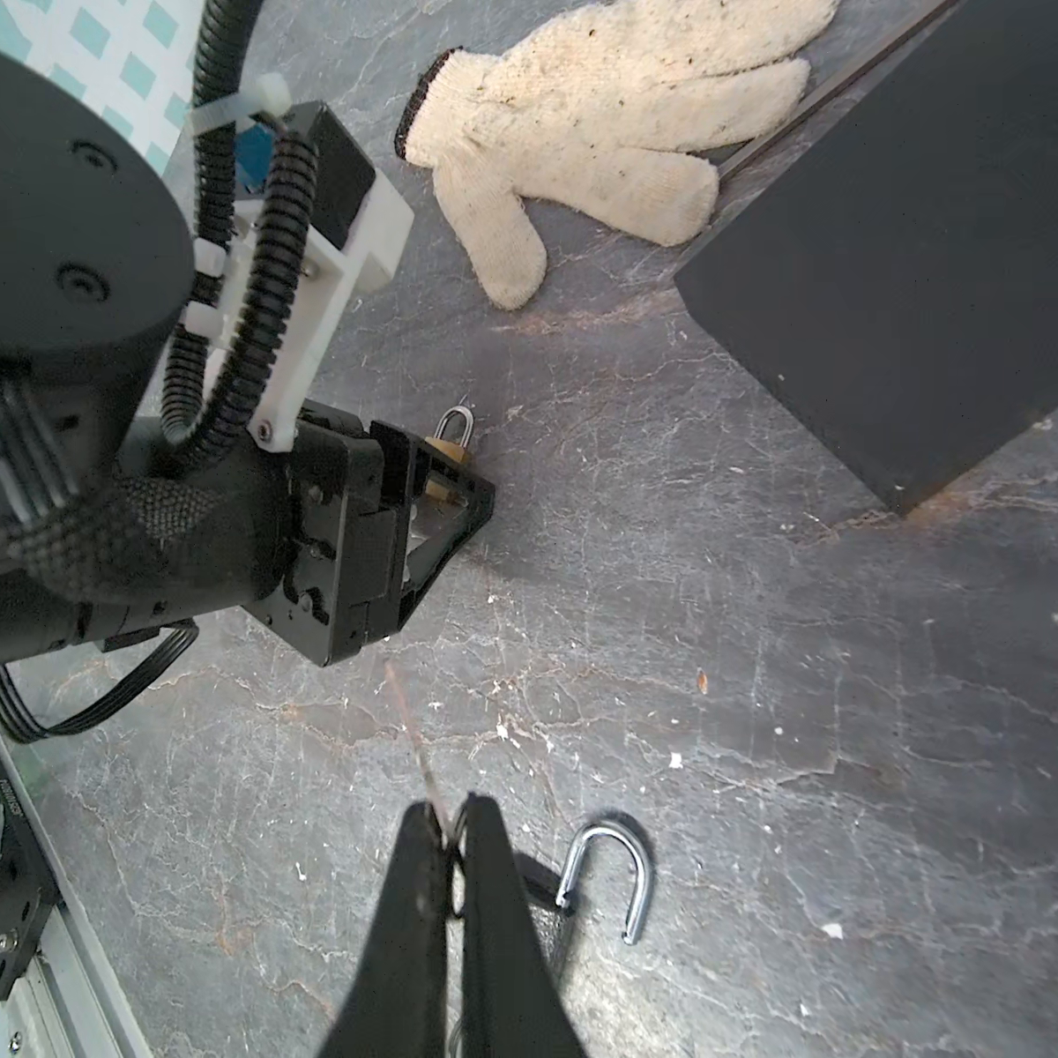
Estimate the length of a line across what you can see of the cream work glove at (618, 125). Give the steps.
Actual size: about 16.8 cm
Opposite edges: (437, 197), (789, 59)
Size in the image = sqrt((789 - 437)^2 + (197 - 59)^2) = 378 px
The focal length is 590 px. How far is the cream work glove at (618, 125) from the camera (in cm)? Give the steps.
Distance = focal length * actual size / size in the image = 590 * 16.8 / 378 = 26.2 cm
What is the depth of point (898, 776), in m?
0.158
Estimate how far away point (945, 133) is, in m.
0.170
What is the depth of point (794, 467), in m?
0.193
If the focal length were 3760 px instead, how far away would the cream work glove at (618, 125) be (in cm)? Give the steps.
Distance = focal length * actual size / size in the image = 3760 * 16.8 / 378 = 167.1 cm
